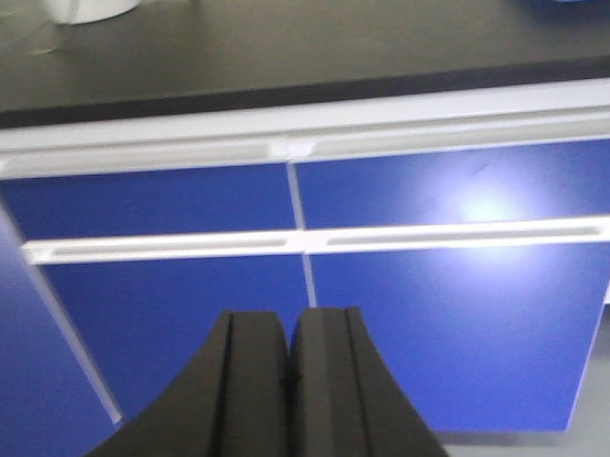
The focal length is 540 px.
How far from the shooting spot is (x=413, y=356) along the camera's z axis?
82.9 cm

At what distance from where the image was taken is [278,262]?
28.32 inches

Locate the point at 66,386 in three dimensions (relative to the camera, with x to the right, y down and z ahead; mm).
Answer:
(-383, 253, 877)

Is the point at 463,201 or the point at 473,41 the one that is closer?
the point at 473,41

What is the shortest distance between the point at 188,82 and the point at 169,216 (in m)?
0.186

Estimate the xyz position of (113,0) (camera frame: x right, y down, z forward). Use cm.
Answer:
(-28.1, -33.6, 78.4)

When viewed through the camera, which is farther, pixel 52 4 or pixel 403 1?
pixel 52 4

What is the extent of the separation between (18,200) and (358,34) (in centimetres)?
46.8

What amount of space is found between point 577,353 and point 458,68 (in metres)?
0.496

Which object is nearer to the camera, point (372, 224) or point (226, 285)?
point (372, 224)

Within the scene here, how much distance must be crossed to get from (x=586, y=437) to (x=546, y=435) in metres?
0.079

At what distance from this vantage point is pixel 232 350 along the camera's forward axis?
10.2 centimetres

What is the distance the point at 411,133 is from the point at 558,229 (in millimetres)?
224

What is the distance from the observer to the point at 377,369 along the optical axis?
0.312 feet

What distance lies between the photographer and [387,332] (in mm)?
797

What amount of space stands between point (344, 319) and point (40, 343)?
32.31 inches

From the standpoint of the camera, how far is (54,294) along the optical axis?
787 millimetres

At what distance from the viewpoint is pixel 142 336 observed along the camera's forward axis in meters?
0.842

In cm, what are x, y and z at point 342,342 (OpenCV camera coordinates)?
(0.7, 2.1, 10.3)

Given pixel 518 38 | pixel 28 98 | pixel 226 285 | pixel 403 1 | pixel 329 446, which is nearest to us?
pixel 329 446

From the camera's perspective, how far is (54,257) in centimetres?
73.8

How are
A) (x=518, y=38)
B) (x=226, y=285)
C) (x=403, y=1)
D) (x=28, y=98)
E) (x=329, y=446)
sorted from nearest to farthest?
(x=329, y=446) < (x=518, y=38) < (x=28, y=98) < (x=403, y=1) < (x=226, y=285)

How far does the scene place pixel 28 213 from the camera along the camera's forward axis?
0.693 metres
